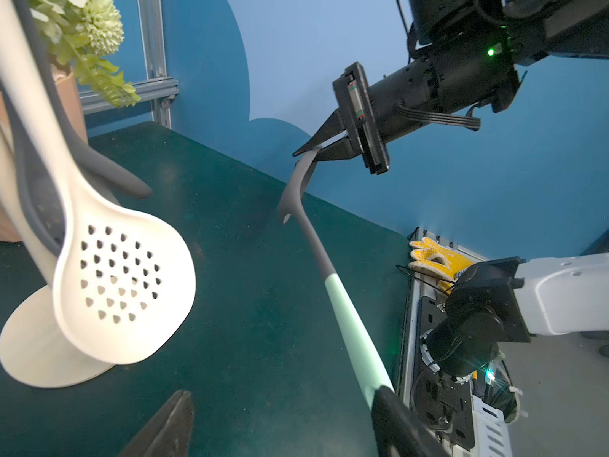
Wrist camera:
Which sits closer to the camera, the spot at pixel (216, 207) or the spot at pixel (352, 387), in this frame?
Answer:
the spot at pixel (352, 387)
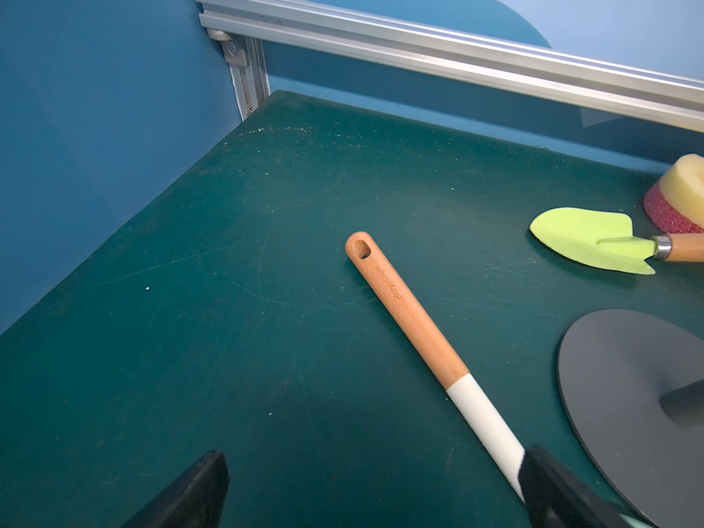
Which sits closer to the camera, the spot at pixel (136, 407) or the dark green mat @ (184, 320), in this frame?
Answer:
the spot at pixel (136, 407)
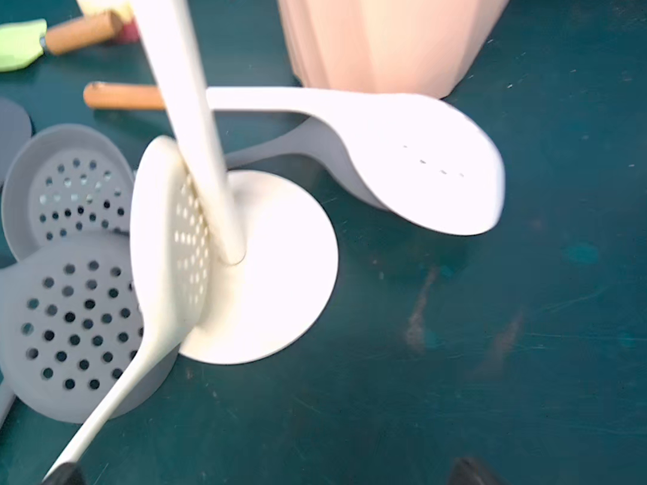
Which sits closer to the camera, the cream skimmer @ (173, 243) or the spot at pixel (355, 290), in this frame?
Answer:
the cream skimmer @ (173, 243)
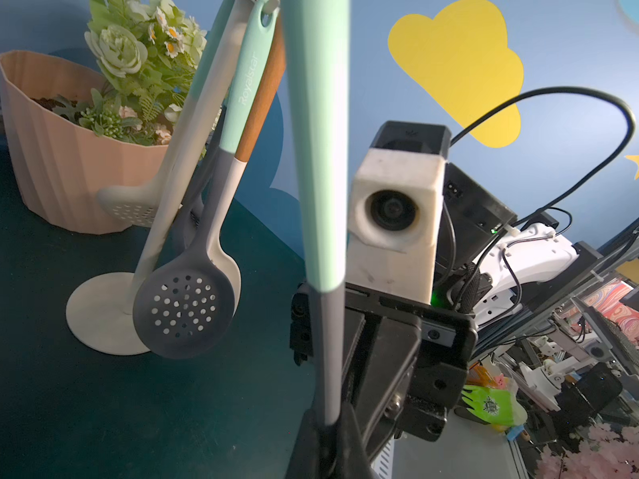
Which sits closer to the camera, the spot at pixel (53, 440) or the flowerpot @ (48, 165), in this frame?
Answer:
the spot at pixel (53, 440)
